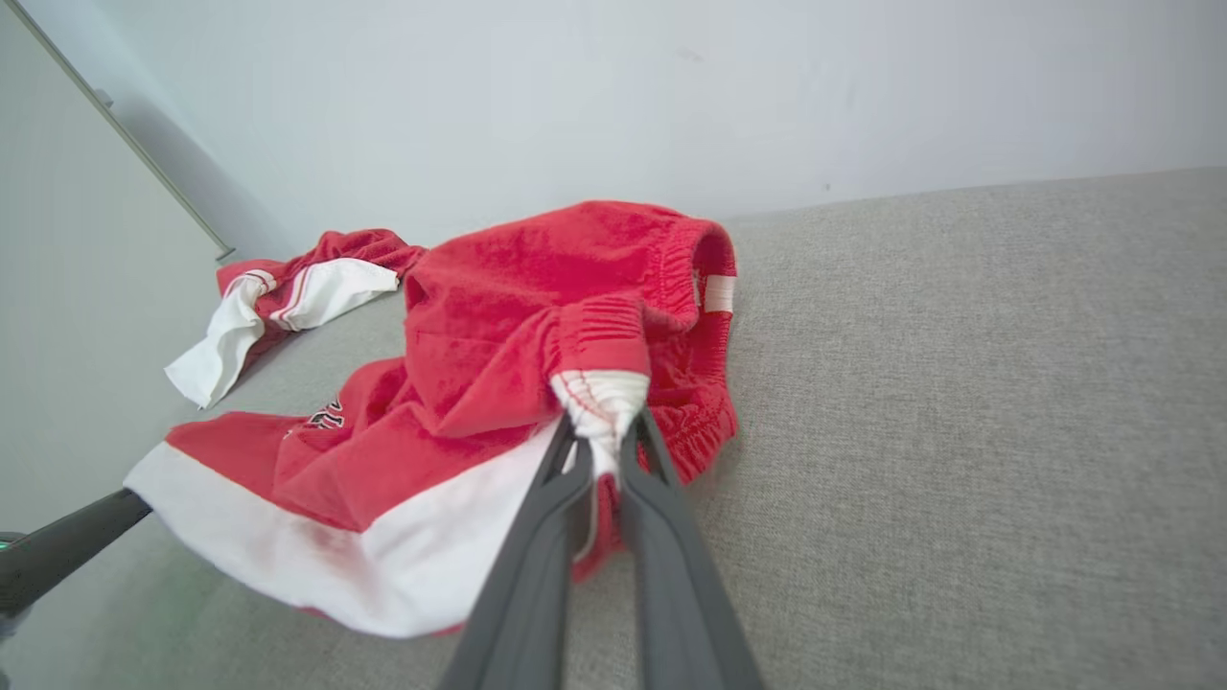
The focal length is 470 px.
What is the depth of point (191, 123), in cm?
88.7
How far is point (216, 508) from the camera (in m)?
0.188
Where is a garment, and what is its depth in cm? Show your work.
Location: (518, 290)
Endpoints: (256, 589), (732, 257)
Size in pixels = sqrt((732 - 256)^2 + (589 - 257)^2) = 580 px
True size: about 22.0 cm
Depth = focal length * true size / size in pixels = 470 * 22.0 / 580 = 17.8 cm
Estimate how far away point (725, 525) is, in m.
0.161
